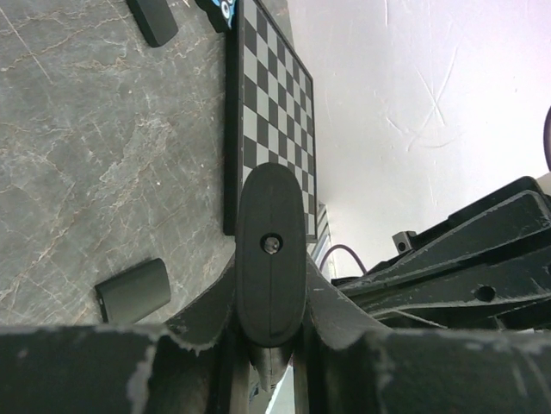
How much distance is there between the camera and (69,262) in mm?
233

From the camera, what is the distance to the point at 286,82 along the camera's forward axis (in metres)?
0.563

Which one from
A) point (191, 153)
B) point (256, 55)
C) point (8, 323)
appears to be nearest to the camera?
point (8, 323)

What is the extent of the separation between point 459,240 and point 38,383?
0.199 m

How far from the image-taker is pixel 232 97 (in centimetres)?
42.4

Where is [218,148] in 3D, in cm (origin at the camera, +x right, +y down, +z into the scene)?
(-6.3, -6.4, 40.9)

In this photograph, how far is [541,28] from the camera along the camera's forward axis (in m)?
0.585

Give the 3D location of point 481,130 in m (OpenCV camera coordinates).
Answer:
(0.374, -0.138, 0.668)

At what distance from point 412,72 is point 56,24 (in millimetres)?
596

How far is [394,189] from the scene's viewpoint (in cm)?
75.8

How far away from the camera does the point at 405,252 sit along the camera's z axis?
0.245m

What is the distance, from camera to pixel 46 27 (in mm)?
224

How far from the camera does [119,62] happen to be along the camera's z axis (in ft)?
0.913

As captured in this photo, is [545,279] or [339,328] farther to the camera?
[545,279]

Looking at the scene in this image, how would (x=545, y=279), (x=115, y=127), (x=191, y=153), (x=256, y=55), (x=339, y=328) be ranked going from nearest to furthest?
(x=339, y=328) → (x=545, y=279) → (x=115, y=127) → (x=191, y=153) → (x=256, y=55)

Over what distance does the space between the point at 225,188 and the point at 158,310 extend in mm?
157

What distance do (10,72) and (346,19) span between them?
0.601 metres

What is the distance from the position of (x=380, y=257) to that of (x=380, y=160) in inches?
8.75

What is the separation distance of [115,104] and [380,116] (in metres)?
0.551

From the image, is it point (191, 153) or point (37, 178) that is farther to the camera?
point (191, 153)

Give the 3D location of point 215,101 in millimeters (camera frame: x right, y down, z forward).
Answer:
(-65, -116, 408)

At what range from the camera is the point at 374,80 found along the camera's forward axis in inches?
27.27

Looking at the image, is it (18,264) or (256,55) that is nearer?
(18,264)
